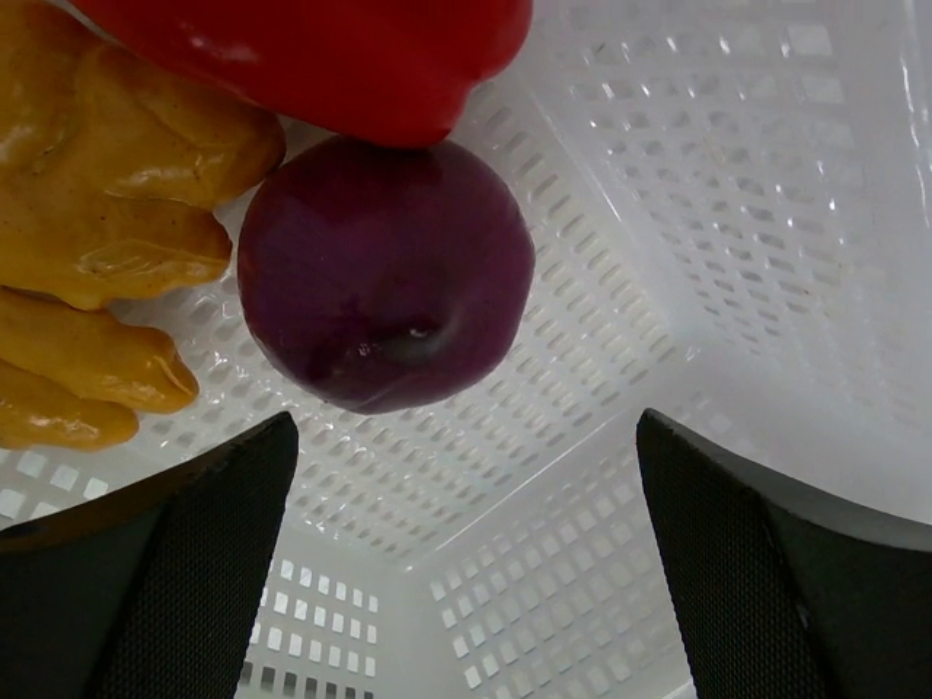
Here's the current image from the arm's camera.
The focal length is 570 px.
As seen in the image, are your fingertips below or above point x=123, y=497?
Above
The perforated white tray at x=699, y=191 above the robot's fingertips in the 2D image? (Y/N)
Y
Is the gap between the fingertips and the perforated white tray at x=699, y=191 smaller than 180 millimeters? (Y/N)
Y
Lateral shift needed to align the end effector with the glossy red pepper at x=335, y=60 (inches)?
Left 0.9 inches
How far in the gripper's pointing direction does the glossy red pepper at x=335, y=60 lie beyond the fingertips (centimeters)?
~2.2 centimeters
